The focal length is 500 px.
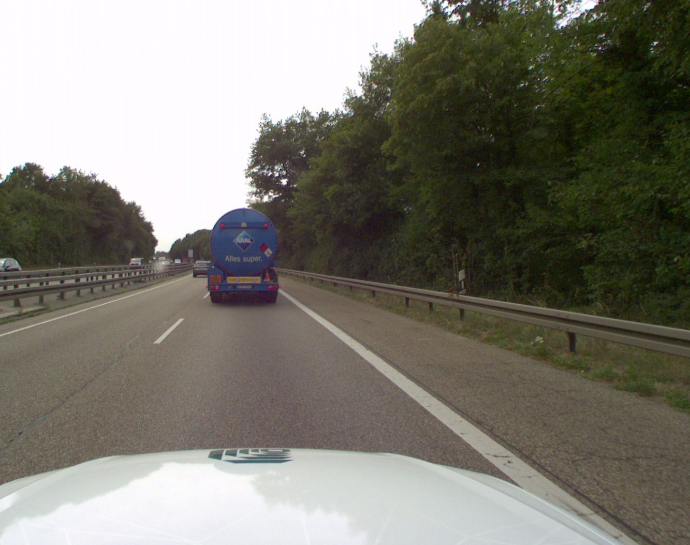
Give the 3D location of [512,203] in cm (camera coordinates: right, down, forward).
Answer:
(554, -239, 1891)

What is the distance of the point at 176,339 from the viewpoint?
9385 mm

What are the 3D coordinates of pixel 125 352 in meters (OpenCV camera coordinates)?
(-3.64, 1.32, 7.80)

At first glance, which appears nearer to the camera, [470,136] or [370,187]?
[470,136]

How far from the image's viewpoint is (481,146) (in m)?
17.0

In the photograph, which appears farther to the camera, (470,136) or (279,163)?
(279,163)

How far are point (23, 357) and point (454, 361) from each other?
6643 mm

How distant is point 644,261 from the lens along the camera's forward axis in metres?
12.5

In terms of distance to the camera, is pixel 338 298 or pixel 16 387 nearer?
pixel 16 387

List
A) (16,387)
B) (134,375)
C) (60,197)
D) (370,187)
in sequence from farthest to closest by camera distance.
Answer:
1. (60,197)
2. (370,187)
3. (134,375)
4. (16,387)

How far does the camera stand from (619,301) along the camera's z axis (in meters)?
12.8

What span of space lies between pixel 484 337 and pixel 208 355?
534 centimetres

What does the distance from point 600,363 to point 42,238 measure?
61602 millimetres

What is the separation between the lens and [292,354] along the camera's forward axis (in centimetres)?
805

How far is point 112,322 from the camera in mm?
11995

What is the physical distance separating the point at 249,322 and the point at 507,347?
235 inches

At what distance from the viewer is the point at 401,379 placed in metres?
6.63

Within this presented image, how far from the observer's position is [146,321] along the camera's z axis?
40.8 ft

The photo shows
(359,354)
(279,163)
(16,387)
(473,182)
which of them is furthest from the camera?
(279,163)

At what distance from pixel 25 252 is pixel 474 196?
166 feet

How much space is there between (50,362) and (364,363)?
15.4 feet

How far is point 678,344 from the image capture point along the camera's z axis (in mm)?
6723

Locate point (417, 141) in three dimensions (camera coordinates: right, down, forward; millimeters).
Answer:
(2334, -4503, 18119)
